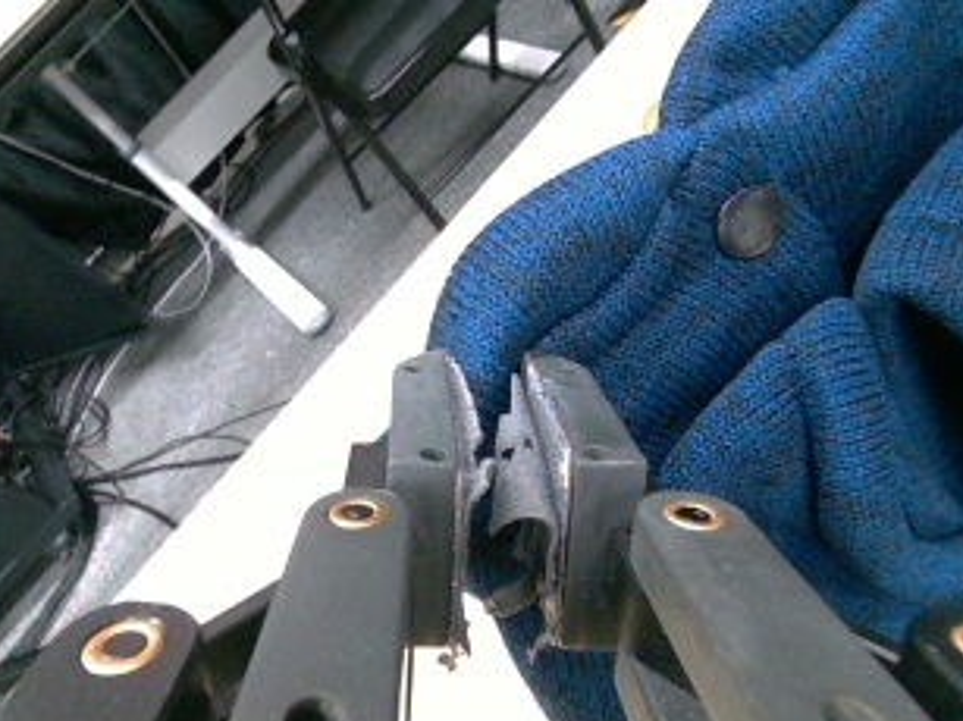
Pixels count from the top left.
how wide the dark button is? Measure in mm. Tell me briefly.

Close to 11 mm.

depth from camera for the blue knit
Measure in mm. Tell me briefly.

Roughly 106 mm from the viewpoint.

